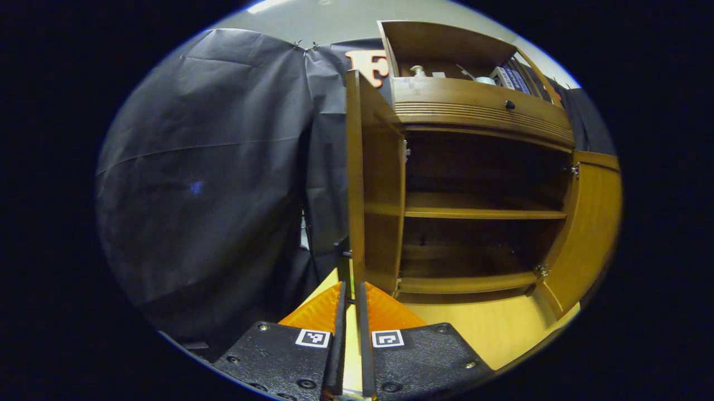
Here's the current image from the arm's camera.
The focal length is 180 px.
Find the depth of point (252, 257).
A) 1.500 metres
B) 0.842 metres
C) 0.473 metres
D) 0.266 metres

C) 0.473 metres

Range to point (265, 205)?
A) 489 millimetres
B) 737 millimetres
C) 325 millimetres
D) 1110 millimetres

A) 489 millimetres

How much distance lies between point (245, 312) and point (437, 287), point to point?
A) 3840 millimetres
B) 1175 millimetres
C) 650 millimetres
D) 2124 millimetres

C) 650 millimetres

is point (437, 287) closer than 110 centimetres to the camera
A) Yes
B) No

A) Yes

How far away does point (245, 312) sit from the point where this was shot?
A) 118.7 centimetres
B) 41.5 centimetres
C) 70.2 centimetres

B) 41.5 centimetres

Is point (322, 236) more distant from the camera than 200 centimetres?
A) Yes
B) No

B) No

